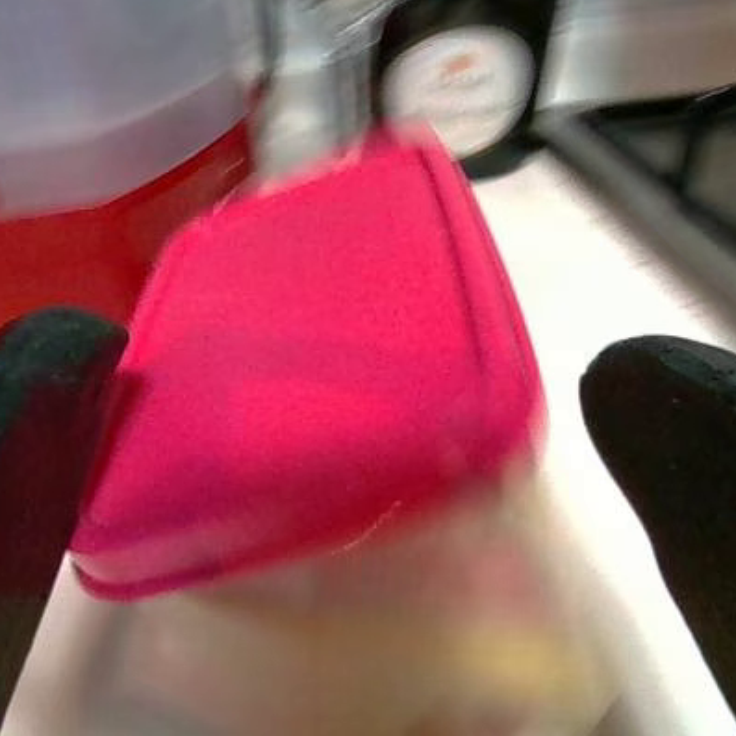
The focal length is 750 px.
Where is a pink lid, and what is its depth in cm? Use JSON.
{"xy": [329, 373], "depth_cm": 9.8}
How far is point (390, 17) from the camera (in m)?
0.277
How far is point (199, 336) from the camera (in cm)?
11.8
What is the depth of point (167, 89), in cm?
20.9
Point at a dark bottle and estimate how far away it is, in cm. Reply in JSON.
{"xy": [464, 39], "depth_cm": 28.4}
